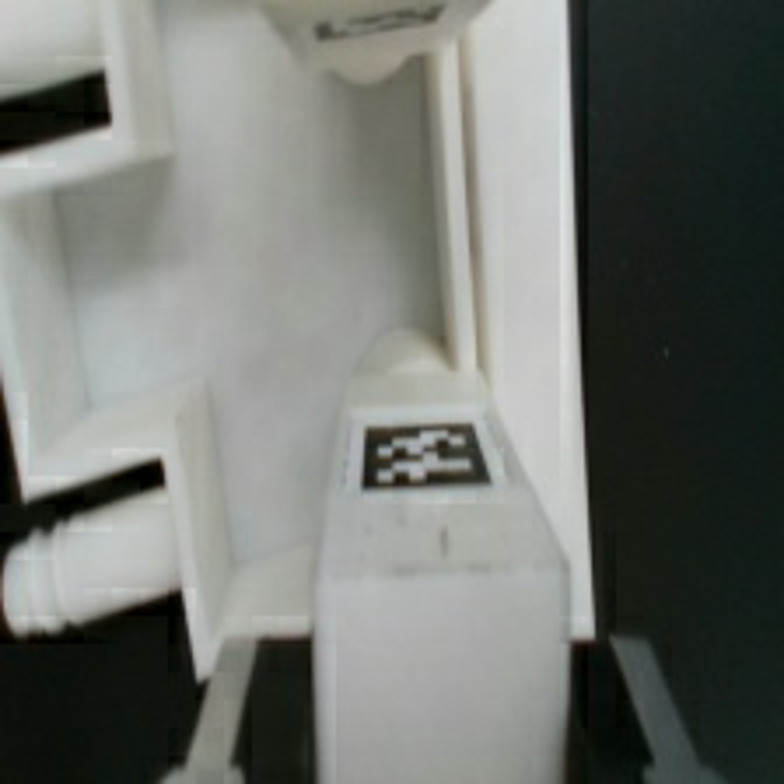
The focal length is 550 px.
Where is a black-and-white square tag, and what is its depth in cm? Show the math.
Pixel: (411, 456)
Endpoints: (365, 456), (481, 456)
Span in the image = 481 - 365 = 116 px
Actual span ≈ 1.8 cm
Distance = focal length · actual span / span in the image = 550 · 1.8 / 116 = 8.5 cm
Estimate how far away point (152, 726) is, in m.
0.16
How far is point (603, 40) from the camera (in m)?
0.15
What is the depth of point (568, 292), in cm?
12.3
